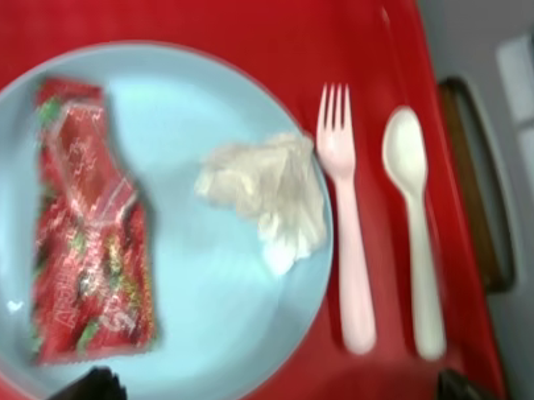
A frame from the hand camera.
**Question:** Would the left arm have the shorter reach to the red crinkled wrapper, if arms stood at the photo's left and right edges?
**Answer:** yes

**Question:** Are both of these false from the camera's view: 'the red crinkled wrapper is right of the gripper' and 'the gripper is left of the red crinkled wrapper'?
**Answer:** yes

